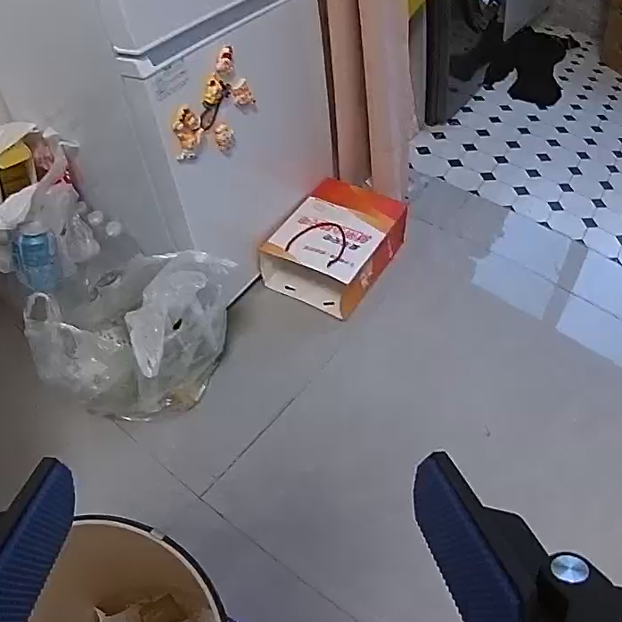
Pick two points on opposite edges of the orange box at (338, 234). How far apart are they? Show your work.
Actual size ≈ 28.5 cm
Edges: (293, 296), (372, 191)
Size in the image = sqrt((372 - 293)^2 + (296 - 191)^2) = 131 px
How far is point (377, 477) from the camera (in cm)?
85.4
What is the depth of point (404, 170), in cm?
112.8
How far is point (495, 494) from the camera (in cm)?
79.5
